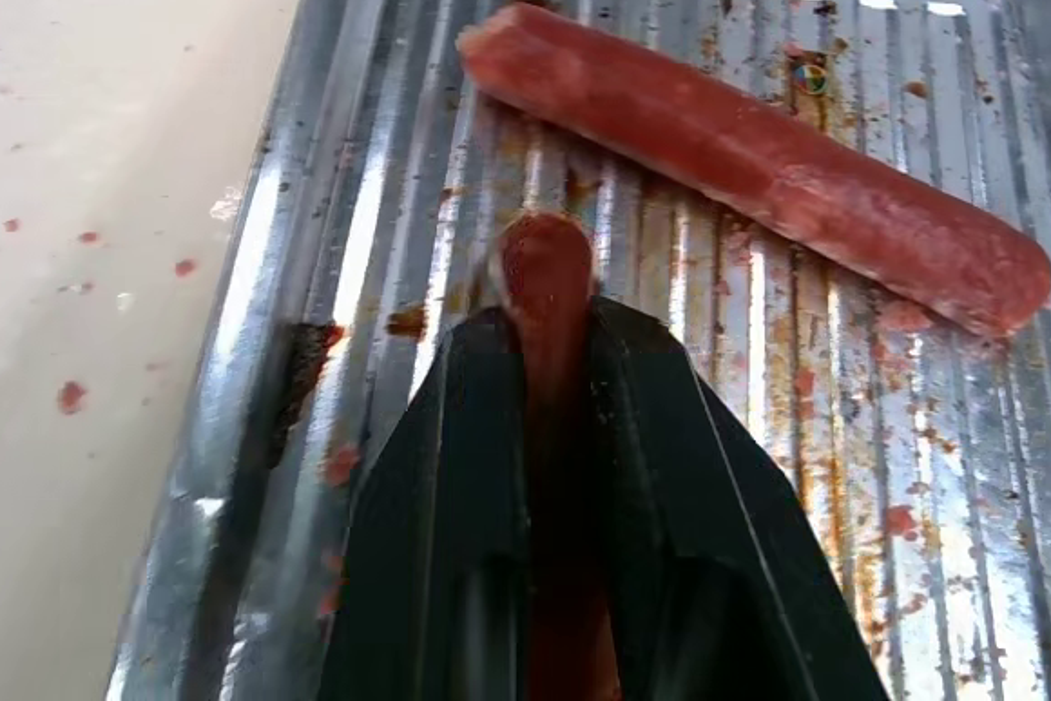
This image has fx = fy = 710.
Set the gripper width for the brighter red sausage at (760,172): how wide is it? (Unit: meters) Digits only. 0.018
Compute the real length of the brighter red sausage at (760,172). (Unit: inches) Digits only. 4.1
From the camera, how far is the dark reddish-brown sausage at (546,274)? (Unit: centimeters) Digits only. 9.7
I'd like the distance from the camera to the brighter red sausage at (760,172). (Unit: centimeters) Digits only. 11.5
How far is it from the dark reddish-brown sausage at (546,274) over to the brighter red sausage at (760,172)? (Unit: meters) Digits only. 0.043
